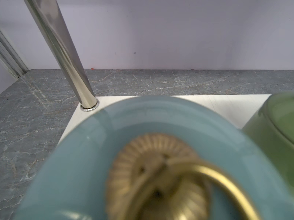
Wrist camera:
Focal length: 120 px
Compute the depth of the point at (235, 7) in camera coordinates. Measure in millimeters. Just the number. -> 321
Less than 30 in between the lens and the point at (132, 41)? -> yes
